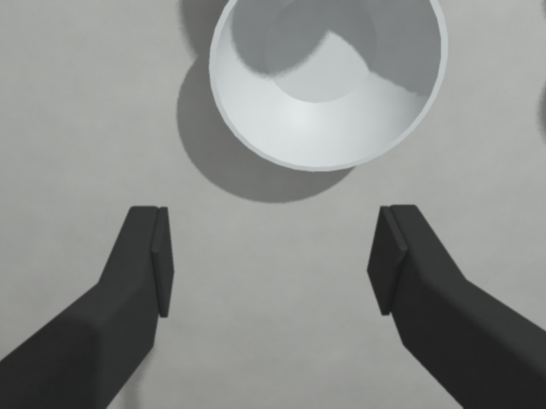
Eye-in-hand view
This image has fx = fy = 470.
Question: What depth would a depth sensor at the camera report for the bowl at (326, 76)? Answer in a sentence.
Answer: It's 10.7 in away.

Question: What distance separates point (340, 319) from the camera? Answer in a sentence.
Answer: The depth is 15.7 in.

Question: At what distance from the camera does point (74, 3) appear? Answer in a sentence.
Answer: The depth is 9.8 in.

Question: What's the camera's distance to point (490, 131)? Tell me briefly.
Answer: Depth: 11.7 in.

Question: please estimate depth for point (120, 22)
Answer in a sentence.
Answer: That's 10.1 in.

Question: Which is farther out, point (311, 73) or point (434, 214)? Tell me briefly.
Answer: Point (434, 214), by depth.

